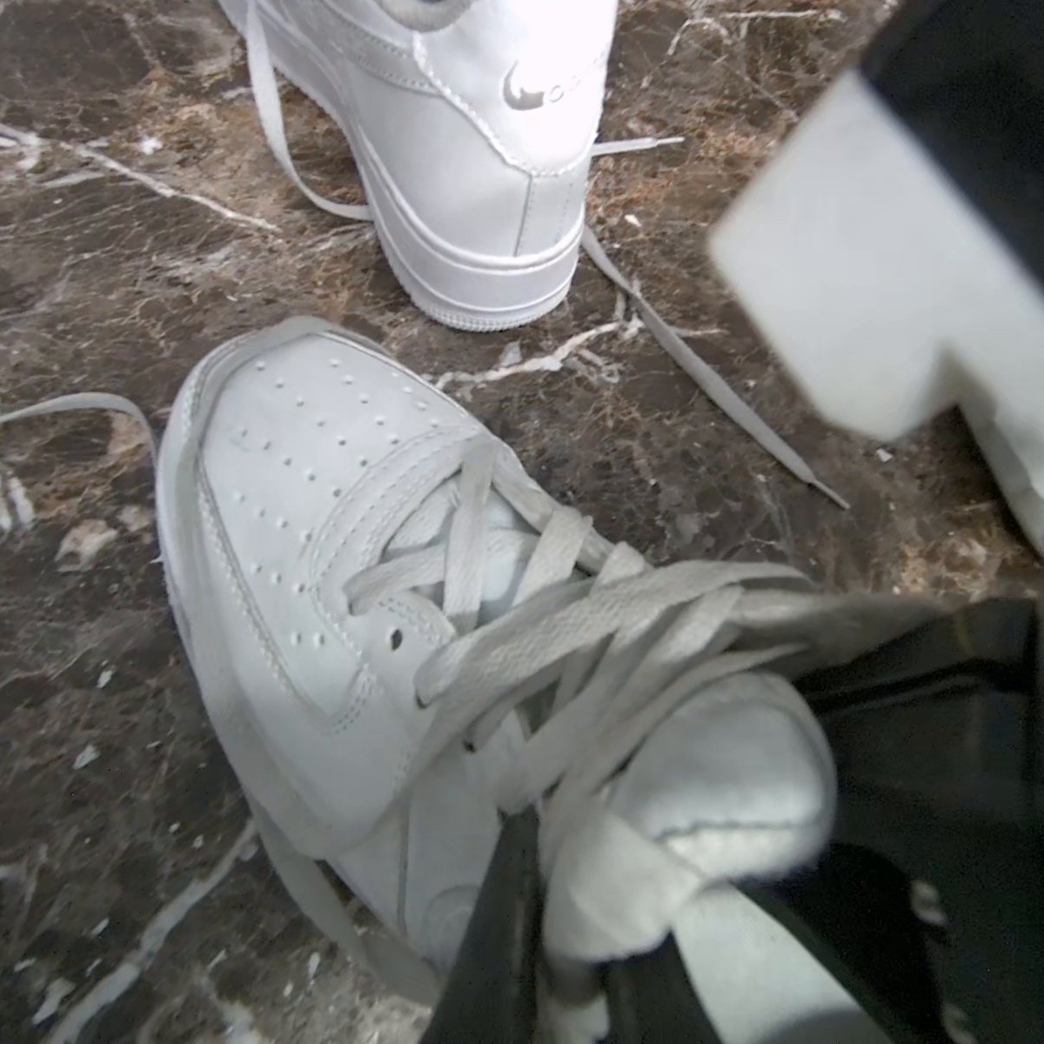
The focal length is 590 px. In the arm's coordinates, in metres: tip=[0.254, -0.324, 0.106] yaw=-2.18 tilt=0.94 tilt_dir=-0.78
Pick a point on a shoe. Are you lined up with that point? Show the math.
Shoe: at (451, 665)
Where the gripper would land, going straight down: (555, 837)
Offset right in the picture ≈ -0.017 m
Offset up in the picture ≈ 0.027 m
Picture right, in the arm's axes = (cos(yaw), sin(yaw)) = (cos(-2.18), sin(-2.18)) = (-0.572, -0.820)
Picture up, in the arm's axes = (-sin(yaw), cos(yaw)) = (0.820, -0.572)
Move = offset right × picture right + offset up × picture up = -0.017 × (-0.572, -0.820) + 0.027 × (0.820, -0.572) = (0.032, -0.002) m
Goal = tip + move = (0.254, -0.324) + (0.032, -0.002) = (0.286, -0.326) m
Distance to move = √(0.032² + (-0.002)²) = 0.032 m
Lined up (within 0.02 m)? 0.032 ≥ 0.02, so no
